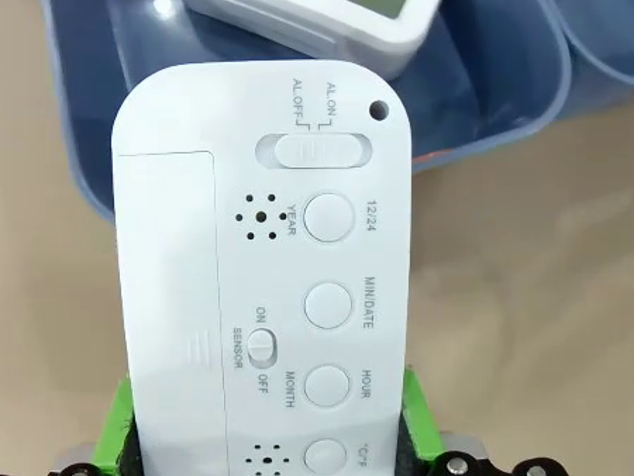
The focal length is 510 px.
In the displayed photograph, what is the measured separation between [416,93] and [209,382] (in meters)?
0.207

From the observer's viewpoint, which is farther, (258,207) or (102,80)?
(102,80)

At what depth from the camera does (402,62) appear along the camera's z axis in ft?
0.767

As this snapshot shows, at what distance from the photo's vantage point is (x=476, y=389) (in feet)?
0.868

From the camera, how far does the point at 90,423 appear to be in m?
0.253

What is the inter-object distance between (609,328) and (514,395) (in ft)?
0.240

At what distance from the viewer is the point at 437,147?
264 mm

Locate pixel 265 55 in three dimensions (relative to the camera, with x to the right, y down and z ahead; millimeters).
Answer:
(-27, -99, 265)

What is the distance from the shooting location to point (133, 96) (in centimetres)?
10.4

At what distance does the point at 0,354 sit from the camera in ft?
0.829

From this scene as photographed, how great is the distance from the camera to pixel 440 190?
27.2 cm

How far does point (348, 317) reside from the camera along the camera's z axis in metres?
0.114

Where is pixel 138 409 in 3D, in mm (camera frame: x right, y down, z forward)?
(-42, 41, 113)

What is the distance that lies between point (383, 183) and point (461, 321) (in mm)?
178

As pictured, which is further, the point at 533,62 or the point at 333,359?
the point at 533,62

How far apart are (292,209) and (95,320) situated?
0.194 meters

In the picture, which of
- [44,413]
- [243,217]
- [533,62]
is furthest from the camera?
[44,413]

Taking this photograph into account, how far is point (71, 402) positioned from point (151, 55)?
200 mm

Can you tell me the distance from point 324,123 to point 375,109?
13mm

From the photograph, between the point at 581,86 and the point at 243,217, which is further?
the point at 581,86

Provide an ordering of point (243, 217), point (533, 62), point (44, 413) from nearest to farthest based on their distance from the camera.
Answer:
1. point (243, 217)
2. point (533, 62)
3. point (44, 413)

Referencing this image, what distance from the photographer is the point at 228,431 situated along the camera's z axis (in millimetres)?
115

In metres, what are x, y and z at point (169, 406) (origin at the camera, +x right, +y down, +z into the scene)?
(-0.035, 0.040, 0.113)
